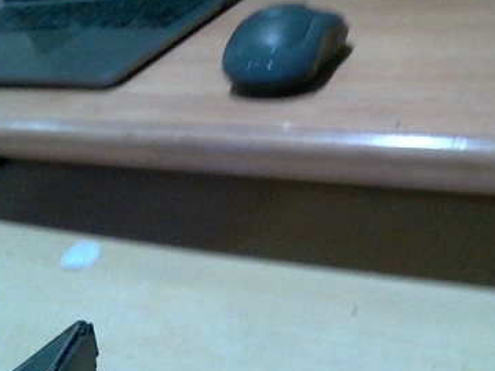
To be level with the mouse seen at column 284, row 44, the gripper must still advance 0.233m.
